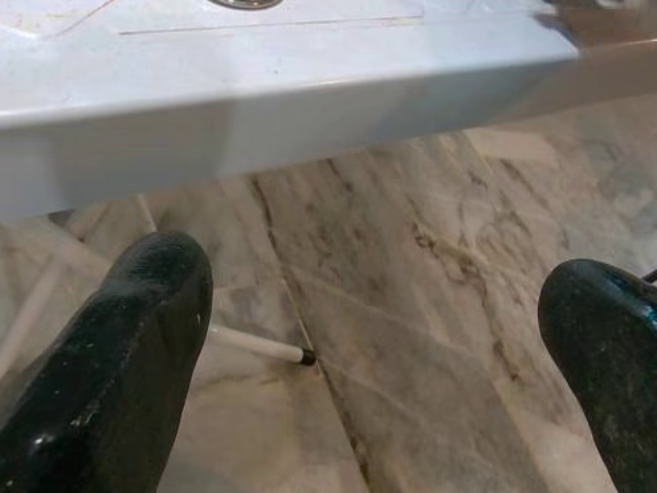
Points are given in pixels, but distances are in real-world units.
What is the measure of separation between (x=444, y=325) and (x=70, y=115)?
3.027ft

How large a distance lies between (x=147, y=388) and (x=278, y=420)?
81.8 cm

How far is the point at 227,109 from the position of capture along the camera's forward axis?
0.547 feet

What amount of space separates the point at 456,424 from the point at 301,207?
0.49 meters

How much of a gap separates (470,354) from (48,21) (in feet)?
3.05

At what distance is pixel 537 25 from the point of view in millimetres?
243

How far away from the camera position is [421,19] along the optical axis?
228 millimetres

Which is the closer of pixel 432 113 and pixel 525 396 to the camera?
pixel 432 113

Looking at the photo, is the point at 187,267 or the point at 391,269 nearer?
the point at 187,267

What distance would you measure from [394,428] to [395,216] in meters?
0.43

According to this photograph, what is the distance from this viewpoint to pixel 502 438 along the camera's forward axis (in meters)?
0.92

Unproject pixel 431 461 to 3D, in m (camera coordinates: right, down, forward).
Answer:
(0.167, 0.350, 0.867)

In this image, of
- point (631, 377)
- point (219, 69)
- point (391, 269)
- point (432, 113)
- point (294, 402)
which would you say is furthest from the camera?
point (391, 269)

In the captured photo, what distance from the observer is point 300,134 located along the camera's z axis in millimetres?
188

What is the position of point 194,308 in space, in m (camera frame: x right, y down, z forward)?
(-0.022, 0.010, 0.089)

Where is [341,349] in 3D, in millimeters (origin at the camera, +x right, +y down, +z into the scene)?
(22, 177, 923)

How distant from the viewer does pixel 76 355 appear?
63 millimetres

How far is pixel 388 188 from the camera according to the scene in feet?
3.76

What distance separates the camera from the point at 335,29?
0.21 metres

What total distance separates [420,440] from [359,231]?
404mm

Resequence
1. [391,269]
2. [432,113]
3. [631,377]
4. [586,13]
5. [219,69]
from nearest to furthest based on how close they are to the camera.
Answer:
[631,377] < [219,69] < [432,113] < [586,13] < [391,269]

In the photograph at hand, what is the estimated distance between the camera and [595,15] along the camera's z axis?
260 millimetres

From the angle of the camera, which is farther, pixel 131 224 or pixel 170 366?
pixel 131 224
